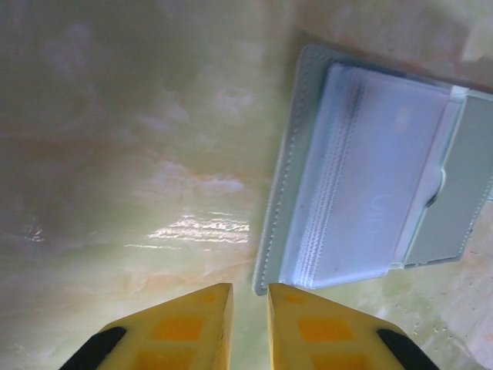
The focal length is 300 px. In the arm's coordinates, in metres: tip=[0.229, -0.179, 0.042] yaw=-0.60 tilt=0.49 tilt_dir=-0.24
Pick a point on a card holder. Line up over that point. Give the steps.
Card holder: pixel (370, 142)
Spot straight below the gripper: (215, 234)
Gap right in the picture ≈ 0.066 m
Gap up in the picture ≈ 0.034 m
Picture right, in the arm's axes = (cos(yaw), sin(yaw)) = (cos(-0.60), sin(-0.60)) = (0.825, -0.565)
Picture up, in the arm's axes = (-sin(yaw), cos(yaw)) = (0.565, 0.825)
Move = gap right * picture right + gap up * picture up = 0.066 * (0.825, -0.565) + 0.034 * (0.565, 0.825) = (0.074, -0.009) m
New position = tip + move = (0.229, -0.179) + (0.074, -0.009) = (0.303, -0.188) m
Length of the move = sqrt(0.074^2 + (-0.009)^2) = 0.075 m
Lined up to begin with (within 0.02 m)? 0.075 >= 0.02, so no
